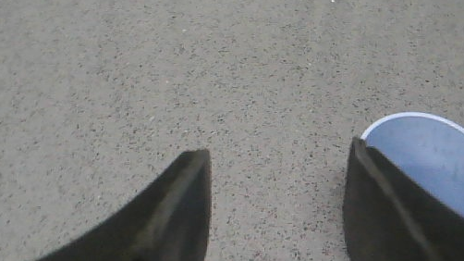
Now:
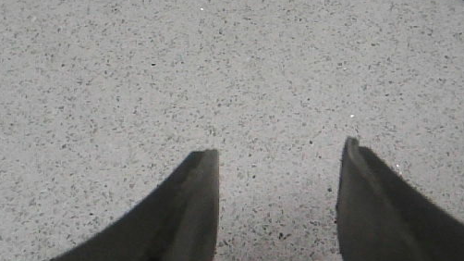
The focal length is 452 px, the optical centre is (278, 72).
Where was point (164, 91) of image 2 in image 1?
[257, 204]
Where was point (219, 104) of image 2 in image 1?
[306, 226]
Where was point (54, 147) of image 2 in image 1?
hidden
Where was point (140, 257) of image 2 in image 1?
on the gripper
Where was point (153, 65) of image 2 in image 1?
[249, 177]
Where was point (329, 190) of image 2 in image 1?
out of view
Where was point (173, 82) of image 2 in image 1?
[265, 198]
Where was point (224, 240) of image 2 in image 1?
out of view
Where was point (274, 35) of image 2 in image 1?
hidden
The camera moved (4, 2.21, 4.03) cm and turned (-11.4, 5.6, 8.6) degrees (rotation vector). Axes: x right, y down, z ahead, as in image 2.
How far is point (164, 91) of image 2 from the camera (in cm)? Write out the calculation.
Same point in image 1: (257, 204)
Lens distortion: small
Corrected for the turn = (257, 204) rotated by (11.4, -5.6, -8.6) degrees = (227, 116)
Parallax in x = 227 - 164 = 63 px
Pixels from centre = 227 - 278 = -51 px
Depth = (focal length * move right - pixels from centre * move ahead) / parallax = (452 * 4 - (-51) * 4.03) / 63 = (1808 - (-205.53)) / 63 = 2013.53 / 63 = 32.0 cm
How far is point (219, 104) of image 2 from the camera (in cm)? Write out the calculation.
Same point in image 1: (306, 226)
Lens distortion: small
Corrected for the turn = (306, 226) rotated by (11.4, -5.6, -8.6) degrees = (277, 128)
Parallax in x = 277 - 219 = 58 px
Pixels from centre = 277 - 278 = -1 px
Depth = (focal length * move right - pixels from centre * move ahead) / parallax = (452 * 4 - (-1) * 4.03) / 58 = (1808 - (-4.03)) / 58 = 1812.03 / 58 = 31.2 cm
